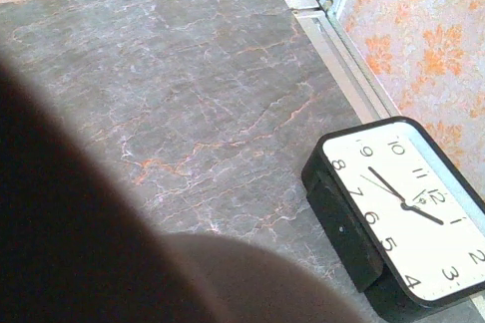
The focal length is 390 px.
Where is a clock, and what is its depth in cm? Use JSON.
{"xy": [420, 244], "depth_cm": 26.9}
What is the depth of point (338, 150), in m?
0.303
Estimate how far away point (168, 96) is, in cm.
37.6
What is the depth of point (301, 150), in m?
0.349
